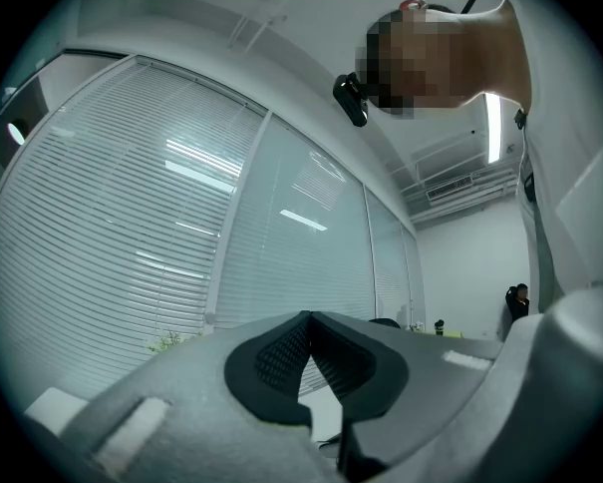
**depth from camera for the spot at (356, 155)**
The camera is 156.6 cm from the spot at (356, 155).

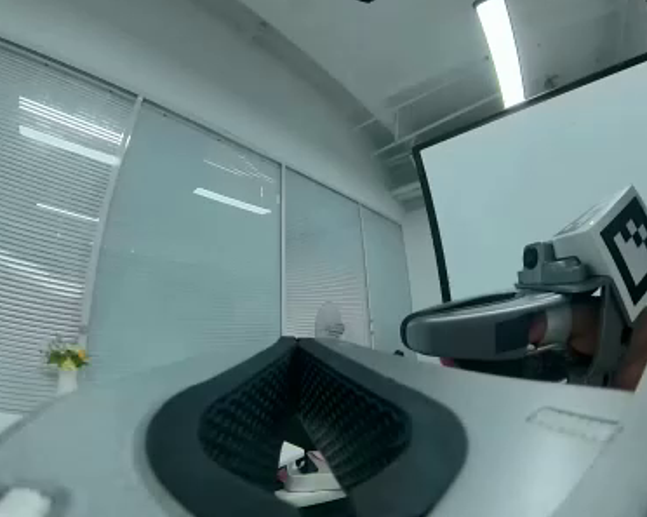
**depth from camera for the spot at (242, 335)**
The camera is 141.7 cm from the spot at (242, 335).

